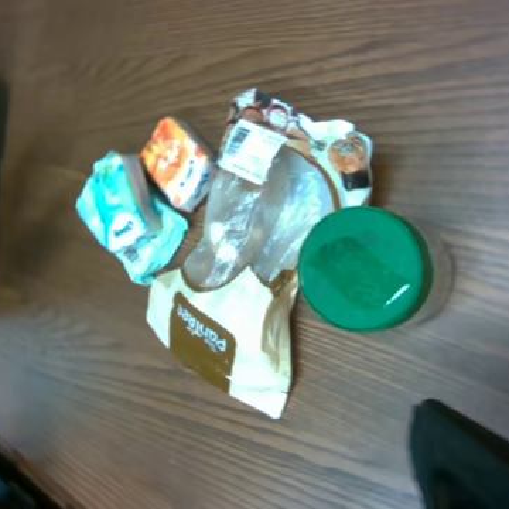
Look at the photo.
Does the small container seen at (375,267) appear on the left or right relative to the tool tip?
right

How far is the small container seen at (375,267) beyond where the jaws currently end, along the gripper axis? [mm]
approx. 135 mm

